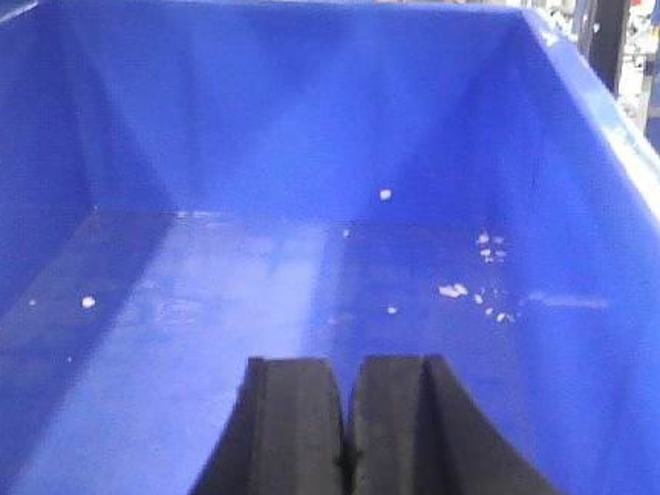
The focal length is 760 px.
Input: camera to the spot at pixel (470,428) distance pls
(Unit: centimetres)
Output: 9.3 cm.
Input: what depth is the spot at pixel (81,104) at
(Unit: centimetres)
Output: 55.7 cm.
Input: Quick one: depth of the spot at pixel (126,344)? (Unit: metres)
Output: 0.450 m.
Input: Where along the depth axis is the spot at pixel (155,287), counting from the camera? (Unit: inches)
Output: 19.8 in.
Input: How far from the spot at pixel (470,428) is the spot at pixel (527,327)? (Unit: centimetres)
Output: 35.5 cm.
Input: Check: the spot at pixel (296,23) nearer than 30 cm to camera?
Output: Nope.
